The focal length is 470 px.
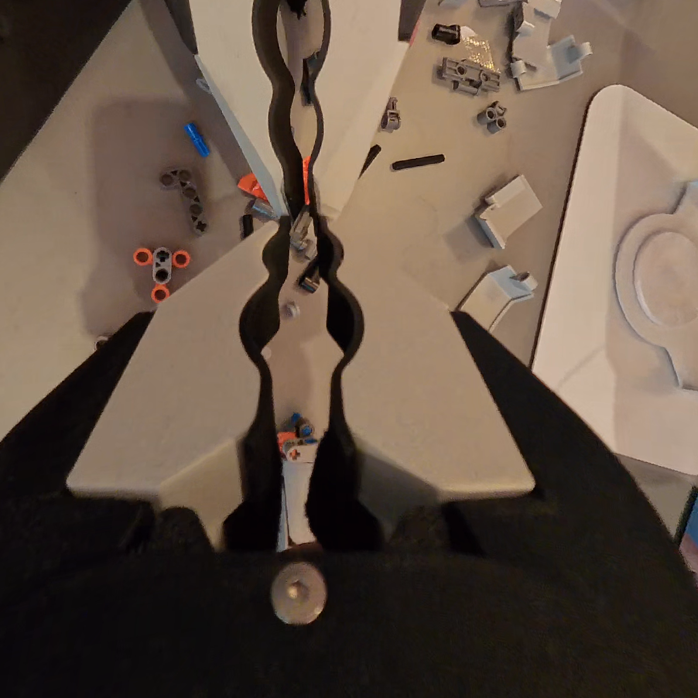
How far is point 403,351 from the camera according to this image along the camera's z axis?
0.088m

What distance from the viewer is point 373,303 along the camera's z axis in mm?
98

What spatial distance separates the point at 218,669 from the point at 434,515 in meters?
0.030

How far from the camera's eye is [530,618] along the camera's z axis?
55mm

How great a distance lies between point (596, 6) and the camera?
0.290 metres

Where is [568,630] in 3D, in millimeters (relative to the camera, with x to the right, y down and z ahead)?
(21, 27, 55)

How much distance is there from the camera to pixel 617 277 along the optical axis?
0.306m

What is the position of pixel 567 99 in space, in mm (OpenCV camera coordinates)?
(136, -159, 287)

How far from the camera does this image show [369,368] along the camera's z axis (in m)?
0.084

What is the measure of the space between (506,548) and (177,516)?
0.133ft

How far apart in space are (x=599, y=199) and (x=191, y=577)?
1.060ft

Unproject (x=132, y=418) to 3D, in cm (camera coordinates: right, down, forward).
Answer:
(-3.4, 1.0, 7.2)

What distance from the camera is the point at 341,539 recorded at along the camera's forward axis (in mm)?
250

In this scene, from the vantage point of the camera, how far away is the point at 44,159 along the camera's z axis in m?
0.177

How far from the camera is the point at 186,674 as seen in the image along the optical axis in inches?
1.91
